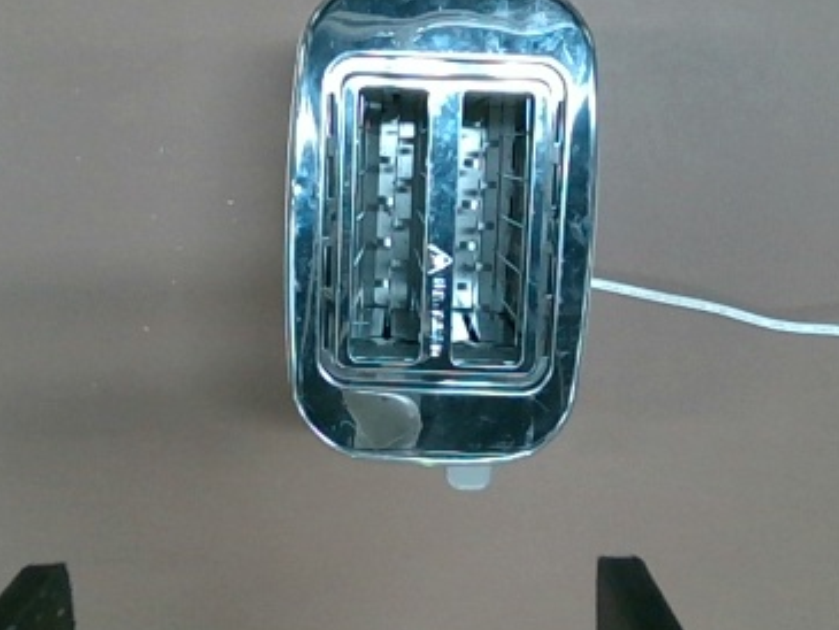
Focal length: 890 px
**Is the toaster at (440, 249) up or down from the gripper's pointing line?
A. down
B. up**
B.

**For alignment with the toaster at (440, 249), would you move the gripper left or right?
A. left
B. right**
B.

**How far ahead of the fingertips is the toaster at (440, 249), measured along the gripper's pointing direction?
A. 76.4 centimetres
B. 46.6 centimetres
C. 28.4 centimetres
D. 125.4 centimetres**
C.

